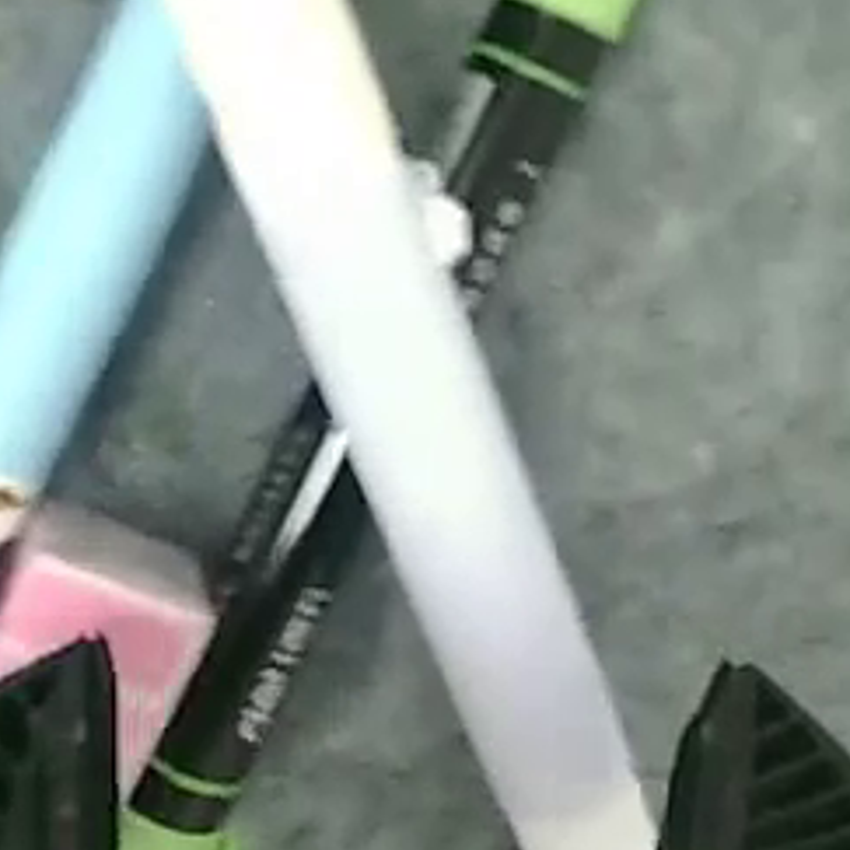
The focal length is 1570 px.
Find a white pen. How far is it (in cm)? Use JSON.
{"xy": [309, 239], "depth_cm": 11.8}
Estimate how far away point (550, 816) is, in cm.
13.5
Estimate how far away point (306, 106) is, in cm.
11.4
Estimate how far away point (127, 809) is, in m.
0.137
